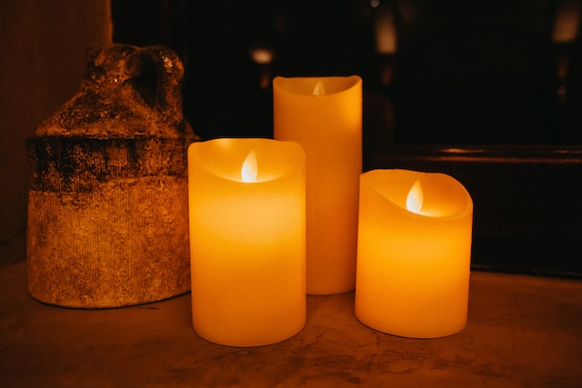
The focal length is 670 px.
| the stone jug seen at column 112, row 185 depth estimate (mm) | 506 |
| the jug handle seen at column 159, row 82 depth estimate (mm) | 539 |
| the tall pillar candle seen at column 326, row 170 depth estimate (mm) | 532 |
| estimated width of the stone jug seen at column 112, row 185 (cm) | 12 |
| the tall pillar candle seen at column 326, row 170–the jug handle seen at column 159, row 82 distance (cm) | 15 |
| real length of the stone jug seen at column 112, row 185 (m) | 0.20 |
